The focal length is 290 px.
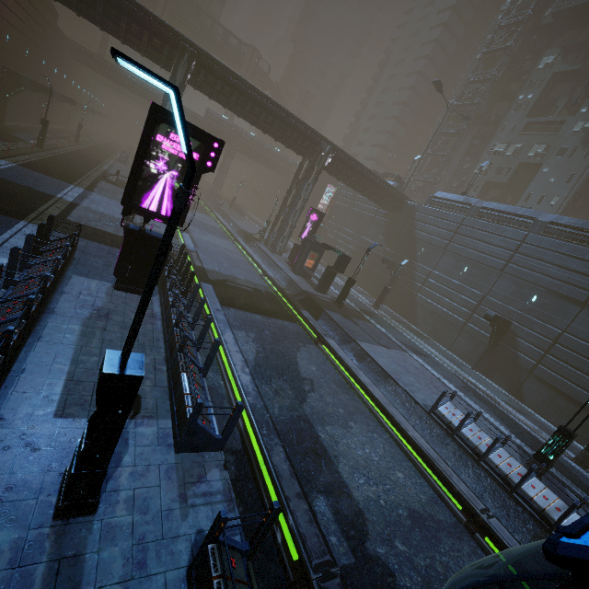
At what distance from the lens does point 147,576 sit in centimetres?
398

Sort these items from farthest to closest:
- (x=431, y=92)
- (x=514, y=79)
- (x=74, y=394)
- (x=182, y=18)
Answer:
(x=431, y=92)
(x=182, y=18)
(x=514, y=79)
(x=74, y=394)

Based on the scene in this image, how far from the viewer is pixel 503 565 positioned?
4145mm

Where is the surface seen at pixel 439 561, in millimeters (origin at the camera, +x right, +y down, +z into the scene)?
(3749, 6915, 7617)

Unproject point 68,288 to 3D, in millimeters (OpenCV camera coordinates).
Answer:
(-6971, -185, 9086)

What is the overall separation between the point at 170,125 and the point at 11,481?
9.18 meters

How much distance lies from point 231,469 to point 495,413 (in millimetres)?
16834

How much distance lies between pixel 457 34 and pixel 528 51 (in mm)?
24080

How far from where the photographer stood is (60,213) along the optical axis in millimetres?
14281

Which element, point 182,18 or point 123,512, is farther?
point 182,18

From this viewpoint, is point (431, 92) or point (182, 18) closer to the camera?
point (182, 18)

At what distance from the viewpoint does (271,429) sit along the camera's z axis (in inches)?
320

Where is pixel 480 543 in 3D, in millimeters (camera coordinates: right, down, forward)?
(5503, 7350, 8695)

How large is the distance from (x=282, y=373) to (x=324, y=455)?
396cm

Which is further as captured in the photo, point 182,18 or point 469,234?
point 182,18

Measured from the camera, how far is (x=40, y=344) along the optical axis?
666cm

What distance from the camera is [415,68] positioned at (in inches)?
2402

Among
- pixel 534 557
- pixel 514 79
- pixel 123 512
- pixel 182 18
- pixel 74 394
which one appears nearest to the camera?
pixel 123 512

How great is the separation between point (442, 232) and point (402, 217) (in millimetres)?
6032

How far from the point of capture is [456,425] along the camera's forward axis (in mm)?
12203

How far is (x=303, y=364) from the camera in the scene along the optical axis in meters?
14.1

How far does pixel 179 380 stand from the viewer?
6.75 m

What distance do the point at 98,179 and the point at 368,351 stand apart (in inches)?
1029
